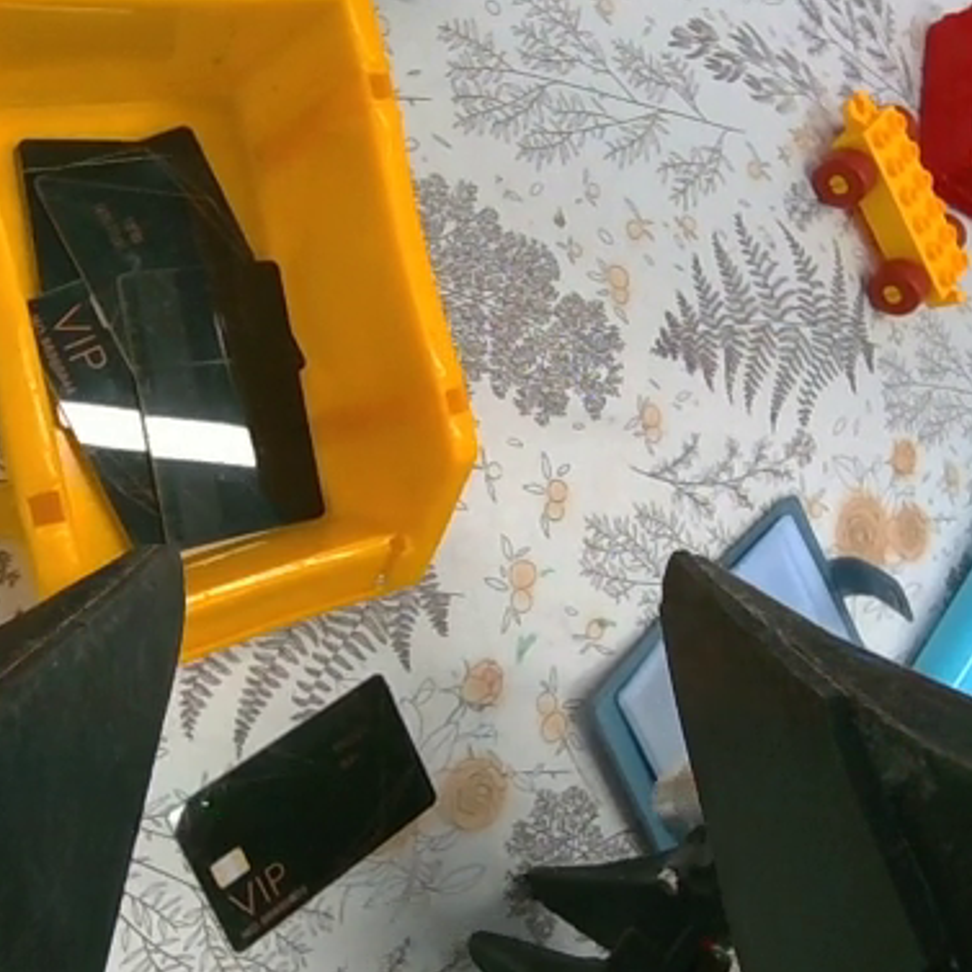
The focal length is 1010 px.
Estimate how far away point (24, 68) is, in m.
0.267
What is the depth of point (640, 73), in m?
0.439
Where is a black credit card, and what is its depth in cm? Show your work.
Position in the image: (272, 834)
Edge pixels: (200, 884), (410, 744)
Apparent span = √((410 - 200)² + (884 - 744)²) = 252 px
Real span ≈ 8.3 cm
Depth = focal length × real span / apparent span = 1010 × 8.3 / 252 = 33.3 cm
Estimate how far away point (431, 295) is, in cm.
27.9
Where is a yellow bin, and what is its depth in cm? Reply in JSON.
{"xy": [34, 47], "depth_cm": 25.6}
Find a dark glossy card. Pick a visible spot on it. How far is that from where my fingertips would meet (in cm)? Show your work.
Where the fingertips would meet: at (419, 573), depth ≈ 14.9 cm
Dark glossy card: at (86, 375), depth ≈ 29.7 cm
Ahead = object depth - fingertip depth = 29.7 - 14.9 = 14.8 cm
Right of the fingertips ≈ -10.0 cm
Down from the fingertips ≈ -4.0 cm
Distance = √(ahead² + right² + down²) = √(14.8² + (-10.0)² + (-4.0)²) = 18.3 cm
